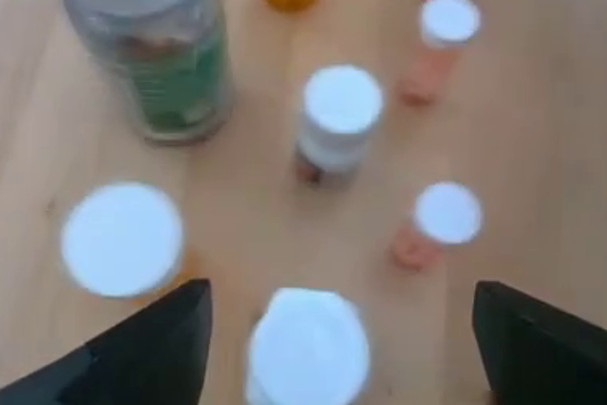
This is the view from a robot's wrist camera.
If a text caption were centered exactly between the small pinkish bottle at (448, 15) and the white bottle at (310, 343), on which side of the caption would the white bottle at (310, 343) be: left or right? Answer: Left
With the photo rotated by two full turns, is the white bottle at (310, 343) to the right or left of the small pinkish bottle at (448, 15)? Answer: Left
